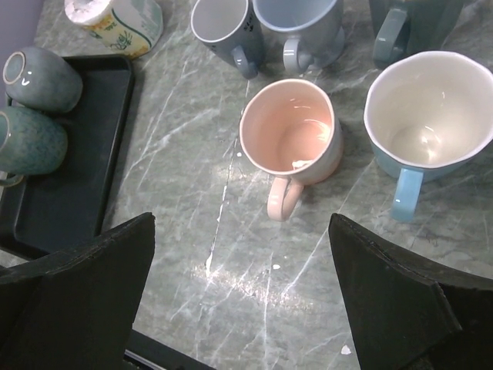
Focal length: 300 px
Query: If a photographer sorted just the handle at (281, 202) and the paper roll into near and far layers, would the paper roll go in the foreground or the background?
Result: the background
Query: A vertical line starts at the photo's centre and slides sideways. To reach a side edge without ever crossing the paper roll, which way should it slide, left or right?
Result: right
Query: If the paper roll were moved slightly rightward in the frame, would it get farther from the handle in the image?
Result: no
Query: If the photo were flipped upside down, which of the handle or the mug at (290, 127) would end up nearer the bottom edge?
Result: the mug
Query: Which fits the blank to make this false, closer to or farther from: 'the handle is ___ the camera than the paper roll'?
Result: farther from
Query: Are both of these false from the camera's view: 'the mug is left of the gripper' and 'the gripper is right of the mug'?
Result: yes
